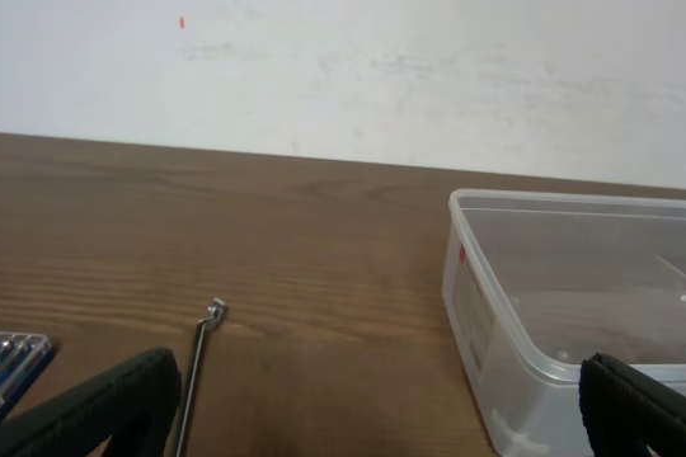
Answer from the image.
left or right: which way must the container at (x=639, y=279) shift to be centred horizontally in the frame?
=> left
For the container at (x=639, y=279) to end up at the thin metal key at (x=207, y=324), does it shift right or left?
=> left
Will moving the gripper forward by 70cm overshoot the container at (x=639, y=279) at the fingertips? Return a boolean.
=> true
